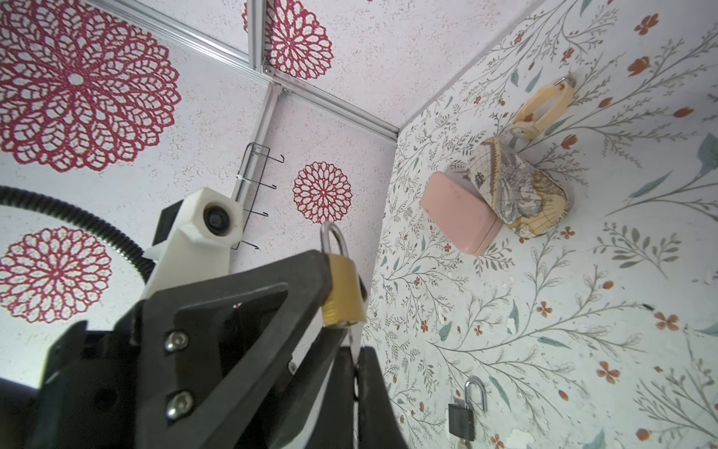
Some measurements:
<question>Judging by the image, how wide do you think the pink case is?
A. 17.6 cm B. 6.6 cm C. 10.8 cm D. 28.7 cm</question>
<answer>B.</answer>
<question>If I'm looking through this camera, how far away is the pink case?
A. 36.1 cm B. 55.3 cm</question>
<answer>A.</answer>
